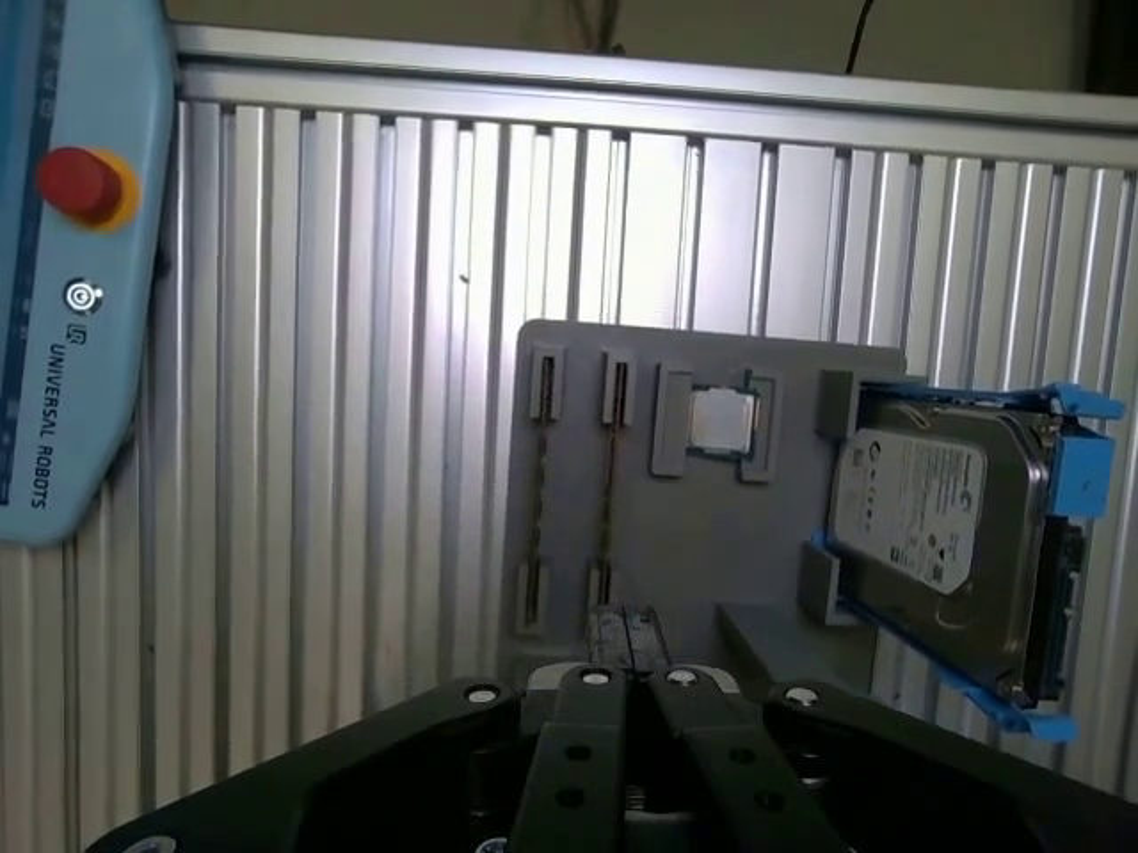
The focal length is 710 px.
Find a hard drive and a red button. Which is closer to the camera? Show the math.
Hard drive: at (962, 489), depth ≈ 26.6 cm
Red button: at (77, 182), depth ≈ 30.2 cm
Compare the depths: 26.6 < 30.2
Closer: hard drive
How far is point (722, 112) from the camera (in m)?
0.36
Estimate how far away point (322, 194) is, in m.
0.36
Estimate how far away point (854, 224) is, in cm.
37.1
